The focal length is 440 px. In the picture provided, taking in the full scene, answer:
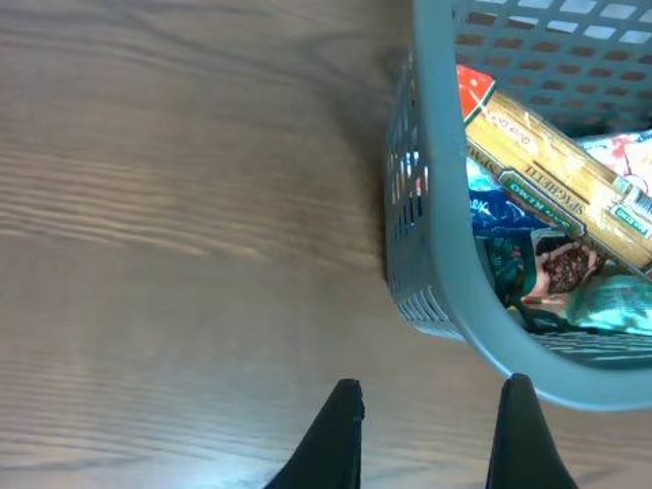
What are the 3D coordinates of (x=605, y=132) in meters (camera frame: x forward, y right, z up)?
(0.447, 0.301, 0.121)

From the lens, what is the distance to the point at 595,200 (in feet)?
1.020

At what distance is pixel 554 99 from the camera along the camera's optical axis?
40.5 cm

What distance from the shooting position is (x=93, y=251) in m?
0.425

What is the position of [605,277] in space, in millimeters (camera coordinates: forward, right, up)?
(361, 243, -29)

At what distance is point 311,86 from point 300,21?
0.085 m

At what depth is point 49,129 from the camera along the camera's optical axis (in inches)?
17.64

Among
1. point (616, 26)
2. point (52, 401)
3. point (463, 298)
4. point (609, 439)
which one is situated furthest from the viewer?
point (609, 439)

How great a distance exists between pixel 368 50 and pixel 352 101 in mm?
72

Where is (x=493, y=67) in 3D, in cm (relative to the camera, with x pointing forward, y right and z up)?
(36.9, 14.5, 15.3)

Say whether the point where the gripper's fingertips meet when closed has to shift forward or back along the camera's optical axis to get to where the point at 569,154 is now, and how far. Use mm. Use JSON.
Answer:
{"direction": "forward", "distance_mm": 226}

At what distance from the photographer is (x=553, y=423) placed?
0.432m

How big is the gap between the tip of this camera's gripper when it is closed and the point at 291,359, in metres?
0.336

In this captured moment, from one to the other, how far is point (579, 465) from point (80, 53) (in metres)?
0.660

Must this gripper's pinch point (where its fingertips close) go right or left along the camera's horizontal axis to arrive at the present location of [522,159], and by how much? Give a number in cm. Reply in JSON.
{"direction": "right", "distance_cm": 14.5}

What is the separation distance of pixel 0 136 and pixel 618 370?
20.75 inches

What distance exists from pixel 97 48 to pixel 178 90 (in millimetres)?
92

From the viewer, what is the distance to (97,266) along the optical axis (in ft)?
1.385

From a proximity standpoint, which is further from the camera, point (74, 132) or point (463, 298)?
point (74, 132)

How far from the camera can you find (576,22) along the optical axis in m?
0.319

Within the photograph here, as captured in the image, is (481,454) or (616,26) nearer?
(616,26)

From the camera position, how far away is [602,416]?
0.438 meters

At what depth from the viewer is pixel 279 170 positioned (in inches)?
18.30

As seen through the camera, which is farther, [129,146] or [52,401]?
[129,146]

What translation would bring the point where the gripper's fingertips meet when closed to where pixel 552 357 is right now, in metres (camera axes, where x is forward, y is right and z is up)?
(0.068, 0.080, -0.010)

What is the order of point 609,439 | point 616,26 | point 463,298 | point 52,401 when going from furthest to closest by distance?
point 609,439
point 52,401
point 616,26
point 463,298
